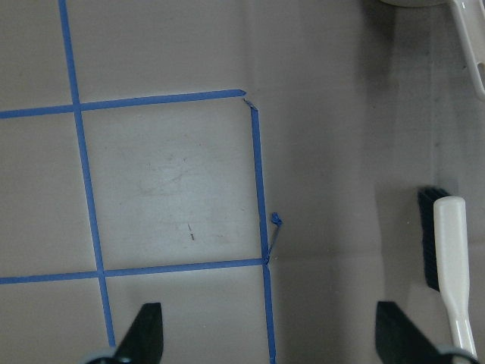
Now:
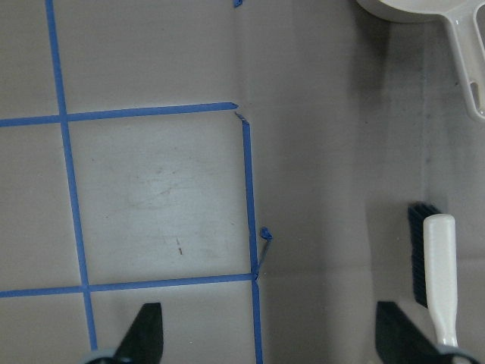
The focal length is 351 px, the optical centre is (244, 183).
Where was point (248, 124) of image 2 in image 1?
[256, 111]
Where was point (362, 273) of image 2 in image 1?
[372, 257]
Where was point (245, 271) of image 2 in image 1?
[256, 256]
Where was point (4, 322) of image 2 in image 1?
[23, 308]
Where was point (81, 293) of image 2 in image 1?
[97, 278]
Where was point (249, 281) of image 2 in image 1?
[260, 266]
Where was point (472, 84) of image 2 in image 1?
[479, 65]
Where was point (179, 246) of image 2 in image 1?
[191, 232]
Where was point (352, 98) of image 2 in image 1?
[360, 82]
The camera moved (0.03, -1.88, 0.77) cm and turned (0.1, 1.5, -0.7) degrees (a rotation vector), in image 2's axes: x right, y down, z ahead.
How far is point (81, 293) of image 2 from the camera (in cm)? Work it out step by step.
Match in image 1: (97, 278)
Lens distortion: small
With the camera's turn undone = (97, 278) rotated by (-0.1, -1.5, 0.7) degrees = (85, 278)
Shift in y = 278 − 293 = -15 px
Pixels from centre = 278 − 183 = 95 px
Depth = (focal length × move down − pixels from centre × move ahead) / shift = (351 × (-1.88) − 95 × 0.77) / (-15) = (-659.88 − 73.15) / (-15) = -733.03 / (-15) = 48.9 cm
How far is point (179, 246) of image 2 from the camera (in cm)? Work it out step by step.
Match in image 1: (191, 232)
Lens distortion: small
With the camera's turn undone = (191, 232) rotated by (-0.1, -1.5, 0.7) degrees = (181, 232)
Shift in y = 232 − 246 = -14 px
Pixels from centre = 232 − 183 = 49 px
Depth = (focal length × move down − pixels from centre × move ahead) / shift = (351 × (-1.88) − 49 × 0.77) / (-14) = (-659.88 − 37.73) / (-14) = -697.61 / (-14) = 49.8 cm
